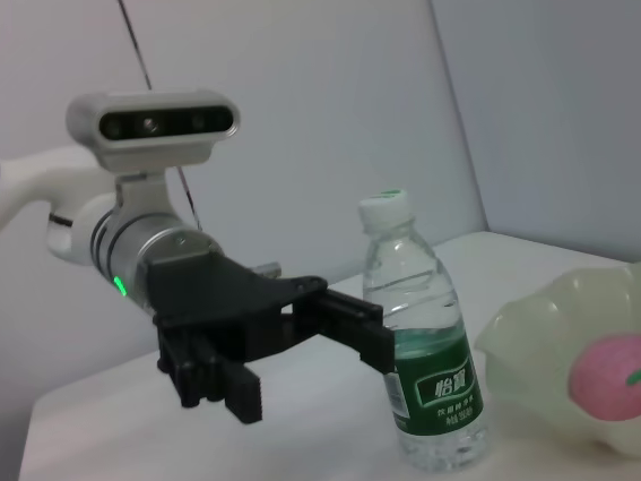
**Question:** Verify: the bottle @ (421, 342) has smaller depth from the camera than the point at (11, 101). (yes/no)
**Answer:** Yes

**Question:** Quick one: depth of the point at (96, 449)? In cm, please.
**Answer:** Around 61.1 cm.

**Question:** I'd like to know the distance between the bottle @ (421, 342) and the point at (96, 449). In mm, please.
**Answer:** Roughly 347 mm.

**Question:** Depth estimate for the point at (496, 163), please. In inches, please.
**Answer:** The camera is 33.9 in from the point at (496, 163).

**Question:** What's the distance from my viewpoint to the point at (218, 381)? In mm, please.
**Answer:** The camera is 303 mm from the point at (218, 381).

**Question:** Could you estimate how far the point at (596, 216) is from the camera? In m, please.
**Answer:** Close to 0.727 m.

